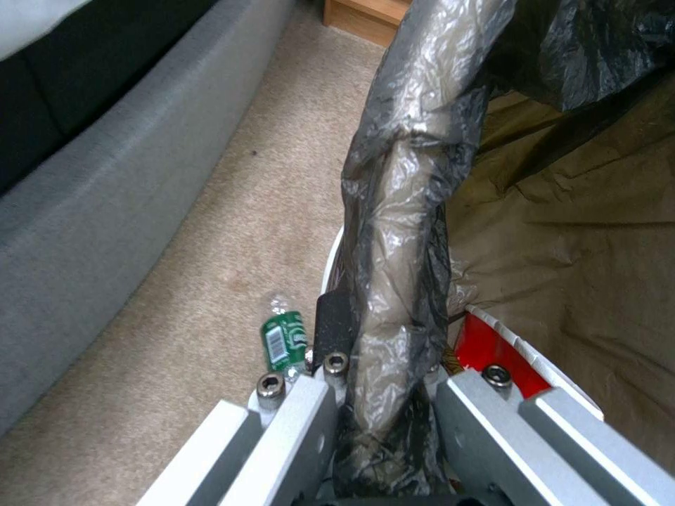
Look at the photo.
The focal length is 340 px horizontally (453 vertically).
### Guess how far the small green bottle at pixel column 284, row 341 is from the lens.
42.5 centimetres.

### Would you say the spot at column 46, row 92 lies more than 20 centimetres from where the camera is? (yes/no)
Yes.

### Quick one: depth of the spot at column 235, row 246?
53.9 centimetres.

